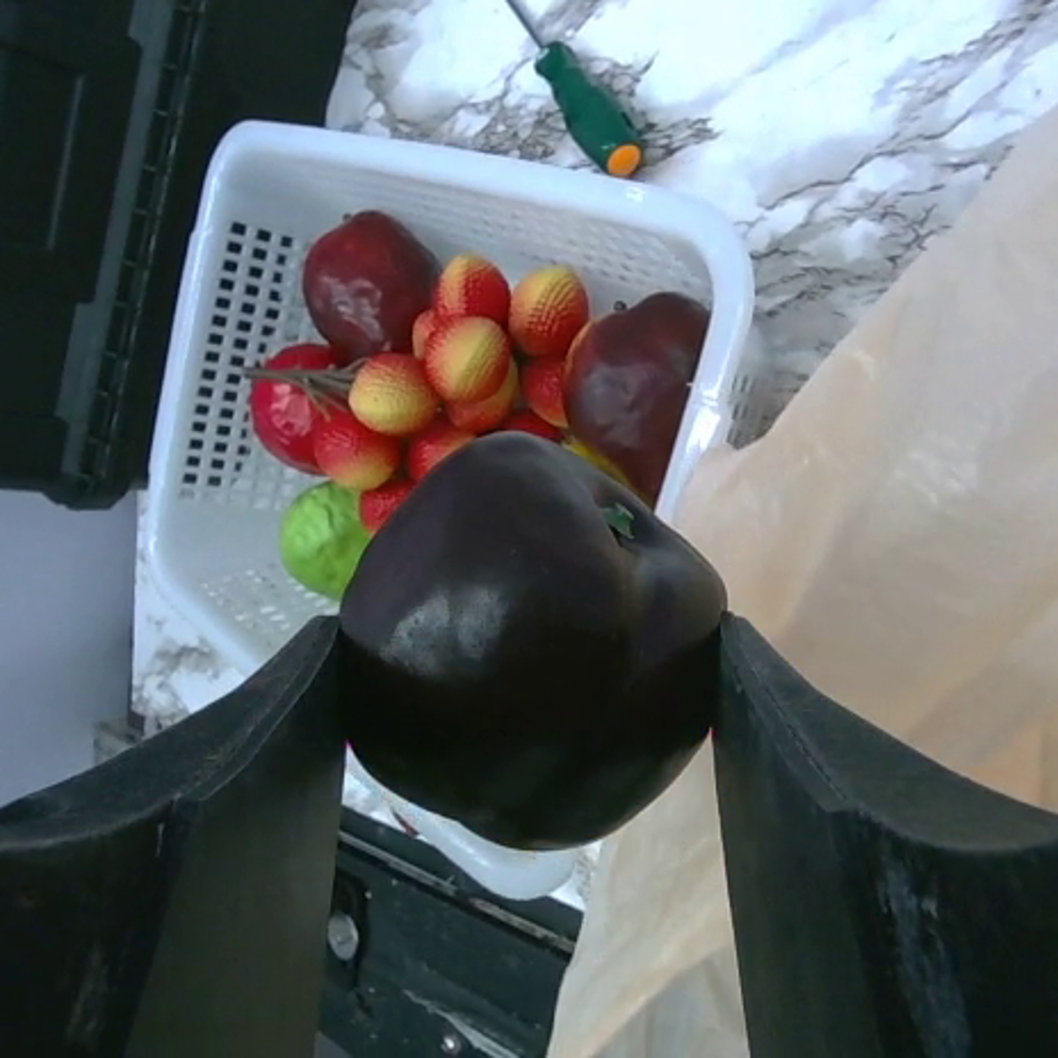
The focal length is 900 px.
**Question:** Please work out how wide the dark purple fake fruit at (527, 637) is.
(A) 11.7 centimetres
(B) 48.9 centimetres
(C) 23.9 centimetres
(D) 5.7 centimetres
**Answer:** (D)

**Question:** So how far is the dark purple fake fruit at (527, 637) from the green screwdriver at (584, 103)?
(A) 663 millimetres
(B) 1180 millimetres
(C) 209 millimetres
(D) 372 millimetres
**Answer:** (D)

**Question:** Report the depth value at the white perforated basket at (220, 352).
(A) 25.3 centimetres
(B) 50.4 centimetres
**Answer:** (B)

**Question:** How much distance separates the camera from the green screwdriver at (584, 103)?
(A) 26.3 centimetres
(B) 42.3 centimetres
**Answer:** (B)

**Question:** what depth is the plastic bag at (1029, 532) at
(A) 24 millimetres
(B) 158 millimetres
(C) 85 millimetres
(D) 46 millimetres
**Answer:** (B)

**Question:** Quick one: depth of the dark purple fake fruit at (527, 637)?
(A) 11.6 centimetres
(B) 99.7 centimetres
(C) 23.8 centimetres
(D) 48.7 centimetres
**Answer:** (A)

